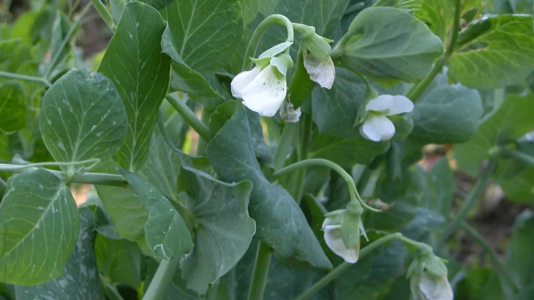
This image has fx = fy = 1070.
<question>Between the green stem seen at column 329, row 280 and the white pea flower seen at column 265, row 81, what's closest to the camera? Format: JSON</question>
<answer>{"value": "white pea flower"}</answer>
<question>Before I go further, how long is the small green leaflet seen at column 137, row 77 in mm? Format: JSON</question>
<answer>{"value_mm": 48}</answer>
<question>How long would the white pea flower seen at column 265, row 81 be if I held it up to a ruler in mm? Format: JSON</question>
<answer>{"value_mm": 22}</answer>
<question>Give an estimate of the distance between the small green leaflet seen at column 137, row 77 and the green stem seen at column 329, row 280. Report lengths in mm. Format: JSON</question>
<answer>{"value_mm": 103}</answer>
